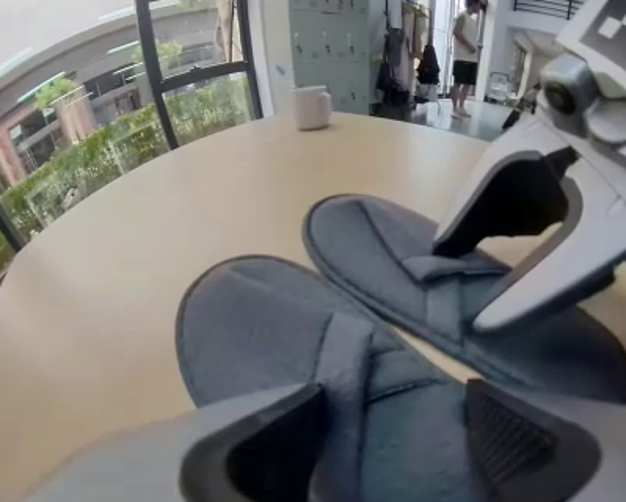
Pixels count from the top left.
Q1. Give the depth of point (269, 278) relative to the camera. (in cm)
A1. 13.0 cm.

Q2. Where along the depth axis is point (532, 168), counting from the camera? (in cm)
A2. 8.7 cm.

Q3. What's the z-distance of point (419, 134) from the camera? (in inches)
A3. 16.1 in.

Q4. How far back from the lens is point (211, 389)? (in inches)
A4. 4.0 in.

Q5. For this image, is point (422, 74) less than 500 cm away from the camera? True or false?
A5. True.

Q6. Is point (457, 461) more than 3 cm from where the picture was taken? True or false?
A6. True.

